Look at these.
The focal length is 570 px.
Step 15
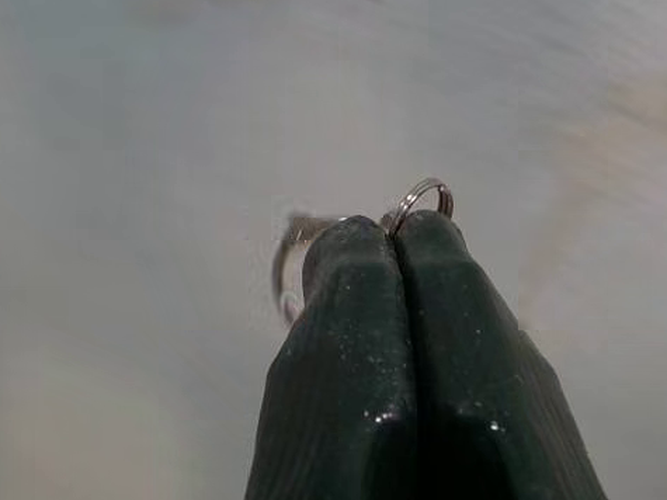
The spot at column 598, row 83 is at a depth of twenty-four centimetres.
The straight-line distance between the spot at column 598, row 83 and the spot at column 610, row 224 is seven centimetres.
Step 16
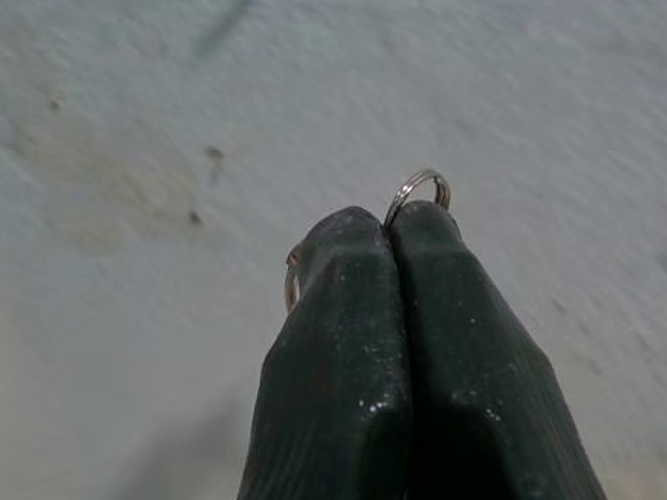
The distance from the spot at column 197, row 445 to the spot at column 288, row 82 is fifteen centimetres.
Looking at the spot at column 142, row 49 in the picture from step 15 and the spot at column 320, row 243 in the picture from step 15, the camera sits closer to the spot at column 320, row 243 in the picture from step 15.
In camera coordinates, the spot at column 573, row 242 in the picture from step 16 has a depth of thirteen centimetres.
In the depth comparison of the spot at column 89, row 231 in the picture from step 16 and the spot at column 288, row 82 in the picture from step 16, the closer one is the spot at column 288, row 82 in the picture from step 16.
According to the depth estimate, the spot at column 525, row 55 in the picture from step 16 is twelve centimetres from the camera.
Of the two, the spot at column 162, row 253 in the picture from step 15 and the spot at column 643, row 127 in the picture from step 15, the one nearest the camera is the spot at column 643, row 127 in the picture from step 15.
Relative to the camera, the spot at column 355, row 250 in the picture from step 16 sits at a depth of eight centimetres.
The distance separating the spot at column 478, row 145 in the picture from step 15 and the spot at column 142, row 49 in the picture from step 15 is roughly eighteen centimetres.
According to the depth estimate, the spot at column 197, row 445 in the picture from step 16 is twenty-two centimetres from the camera.
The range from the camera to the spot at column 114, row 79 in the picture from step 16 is seventeen centimetres.
